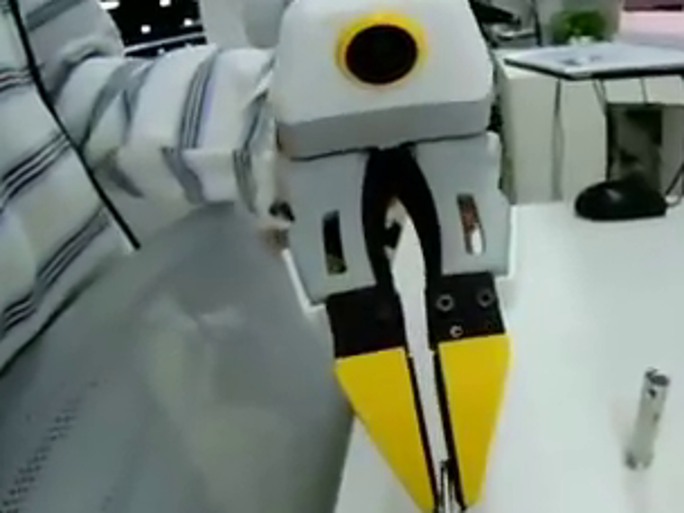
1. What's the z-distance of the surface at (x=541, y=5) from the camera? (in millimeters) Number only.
4532
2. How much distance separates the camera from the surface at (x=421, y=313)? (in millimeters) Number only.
390
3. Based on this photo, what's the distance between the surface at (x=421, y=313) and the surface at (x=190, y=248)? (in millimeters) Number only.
200
